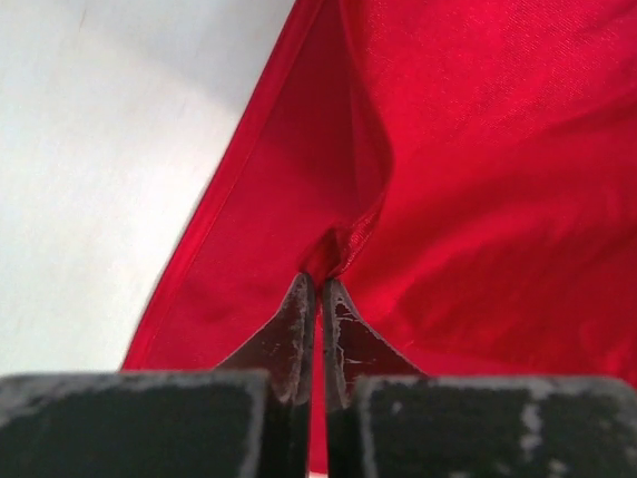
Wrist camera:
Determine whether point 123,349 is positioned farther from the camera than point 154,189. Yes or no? Yes.
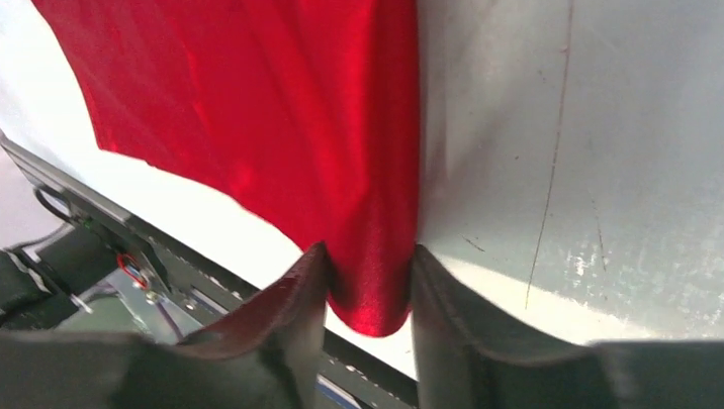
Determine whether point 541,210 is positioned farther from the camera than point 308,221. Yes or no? No.
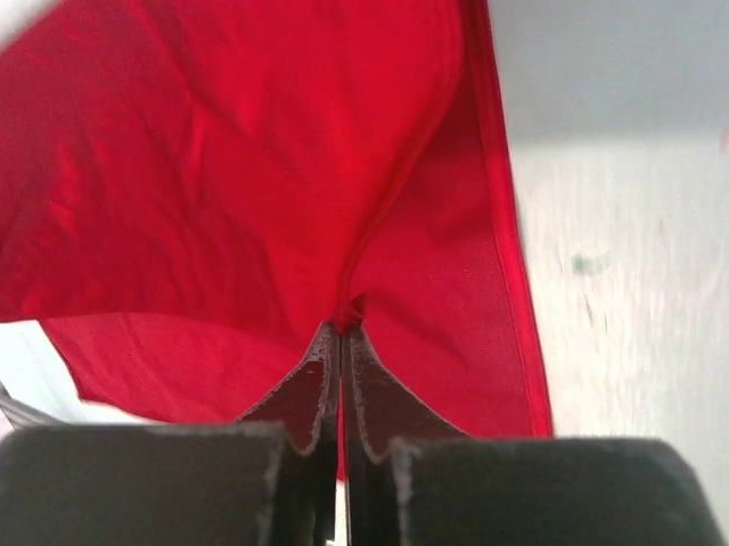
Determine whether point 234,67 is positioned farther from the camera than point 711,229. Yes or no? Yes.
